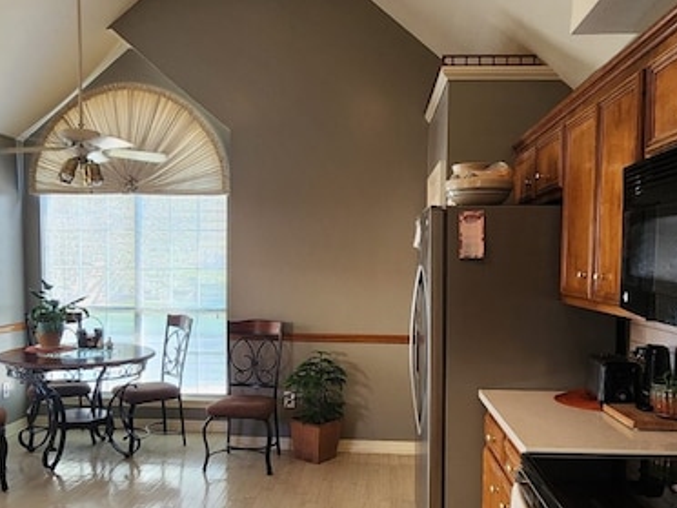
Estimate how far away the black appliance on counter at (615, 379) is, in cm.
262.5
